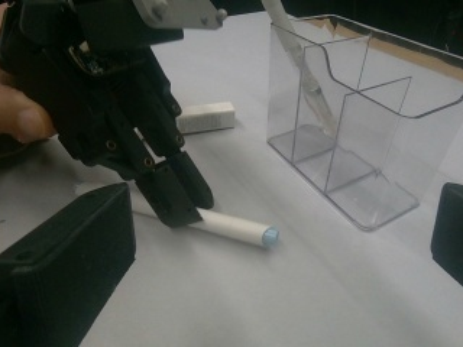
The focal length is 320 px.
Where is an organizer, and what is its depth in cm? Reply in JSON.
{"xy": [385, 107], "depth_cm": 15.8}
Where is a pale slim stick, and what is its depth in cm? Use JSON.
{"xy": [253, 233], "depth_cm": 19.0}
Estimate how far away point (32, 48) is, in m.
0.133
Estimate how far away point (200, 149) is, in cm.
27.4
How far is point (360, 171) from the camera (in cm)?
18.9
